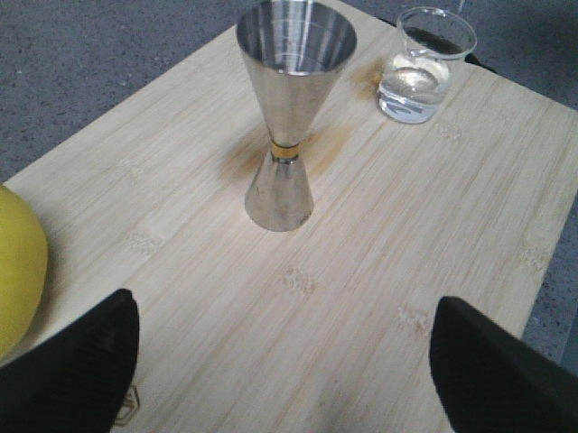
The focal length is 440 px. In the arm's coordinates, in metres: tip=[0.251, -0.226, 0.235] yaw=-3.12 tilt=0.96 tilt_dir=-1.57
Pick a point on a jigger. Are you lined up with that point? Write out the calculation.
Jigger: pixel (295, 42)
Where the gripper would land, going straight down: (272, 400)
Offset right in the picture ≈ 0.002 m
Offset up in the picture ≈ 0.122 m
Picture right, in the arm's axes = (cos(yaw), sin(yaw)) = (cos(-3.12), sin(-3.12)) = (-1.000, -0.022)
Picture up, in the arm's axes = (-sin(yaw), cos(yaw)) = (0.022, -1.000)
Move = offset right * picture right + offset up * picture up = 0.002 * (-1.000, -0.022) + 0.122 * (0.022, -1.000) = (0.001, -0.122) m
Goal = tip + move = (0.251, -0.226) + (0.001, -0.122) = (0.252, -0.348) m
Distance to move = sqrt(0.001^2 + (-0.122)^2) = 0.122 m
Lined up (within 0.02 m)? 0.122 >= 0.02, so no
